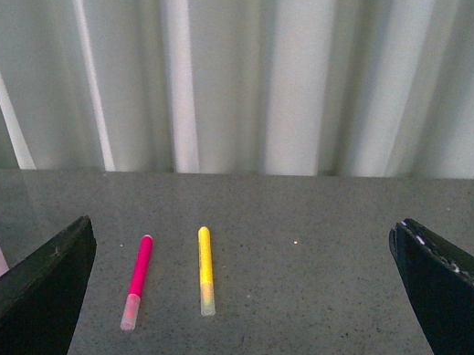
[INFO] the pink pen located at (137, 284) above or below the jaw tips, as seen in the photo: below
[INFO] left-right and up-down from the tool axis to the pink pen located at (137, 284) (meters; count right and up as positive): [-0.09, -0.28]
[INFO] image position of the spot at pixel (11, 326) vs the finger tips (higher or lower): lower
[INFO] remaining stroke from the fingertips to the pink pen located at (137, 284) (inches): 8
